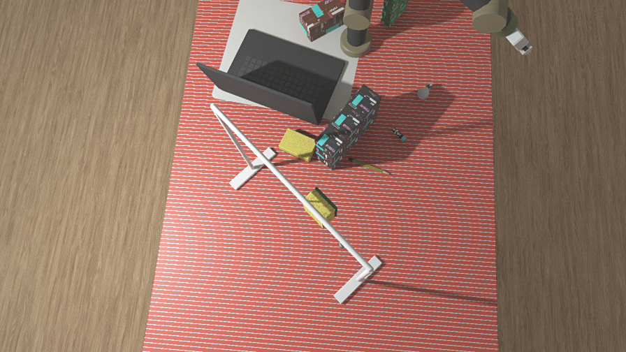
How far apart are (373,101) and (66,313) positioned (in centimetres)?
176.6

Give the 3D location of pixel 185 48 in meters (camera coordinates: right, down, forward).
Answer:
(-0.676, -0.676, 2.426)

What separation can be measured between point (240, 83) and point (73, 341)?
157.2 cm

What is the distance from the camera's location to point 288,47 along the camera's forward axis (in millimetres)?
1453

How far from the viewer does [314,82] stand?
1.42m

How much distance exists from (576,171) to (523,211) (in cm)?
32.8

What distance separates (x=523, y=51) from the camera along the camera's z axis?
119.1cm

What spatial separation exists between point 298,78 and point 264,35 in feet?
0.63

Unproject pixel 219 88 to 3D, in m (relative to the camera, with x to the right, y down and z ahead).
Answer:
(-0.292, -0.273, 1.422)

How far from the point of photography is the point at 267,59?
4.743 feet

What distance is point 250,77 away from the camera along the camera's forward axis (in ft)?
4.69

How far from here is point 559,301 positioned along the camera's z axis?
6.612ft

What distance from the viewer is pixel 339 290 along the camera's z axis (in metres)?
1.26

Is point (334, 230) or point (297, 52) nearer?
point (334, 230)

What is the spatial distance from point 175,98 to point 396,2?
4.536 ft

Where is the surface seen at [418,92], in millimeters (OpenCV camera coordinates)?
(317, -252, 1381)

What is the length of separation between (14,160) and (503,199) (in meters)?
2.41

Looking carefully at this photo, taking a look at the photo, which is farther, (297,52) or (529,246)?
(529,246)

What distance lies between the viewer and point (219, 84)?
1.35 meters

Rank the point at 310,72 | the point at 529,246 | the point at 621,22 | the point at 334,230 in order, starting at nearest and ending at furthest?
the point at 334,230 → the point at 310,72 → the point at 529,246 → the point at 621,22

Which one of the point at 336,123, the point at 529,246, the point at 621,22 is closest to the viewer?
the point at 336,123

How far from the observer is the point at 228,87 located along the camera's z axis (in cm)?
135.3

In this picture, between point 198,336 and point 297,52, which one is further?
point 297,52
